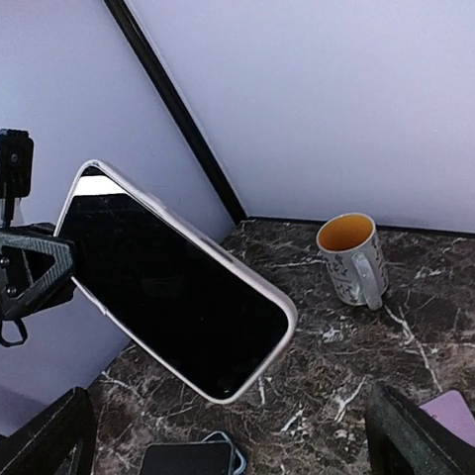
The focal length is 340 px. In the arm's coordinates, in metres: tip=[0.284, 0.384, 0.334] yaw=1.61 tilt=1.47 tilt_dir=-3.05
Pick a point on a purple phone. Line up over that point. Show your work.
Purple phone: at (449, 410)
Where the gripper would land: below the image
Error right in the image ≈ 0.129 m
Error up in the image ≈ 0.098 m
Image right, in the arm's axes = (cos(yaw), sin(yaw)) = (cos(1.61), sin(1.61)) = (-0.039, 0.999)
Image up, in the arm's axes = (-sin(yaw), cos(yaw)) = (-0.999, -0.039)
Move = error right × image right + error up × image up = 0.129 × (-0.039, 0.999) + 0.098 × (-0.999, -0.039) = (-0.103, 0.125) m
Goal = tip + move = (0.284, 0.384) + (-0.103, 0.125) = (0.181, 0.509) m
Distance to move = √((-0.103)² + 0.125²) = 0.162 m
Lined up already (within 0.02 m)? 0.162 ≥ 0.02, so no
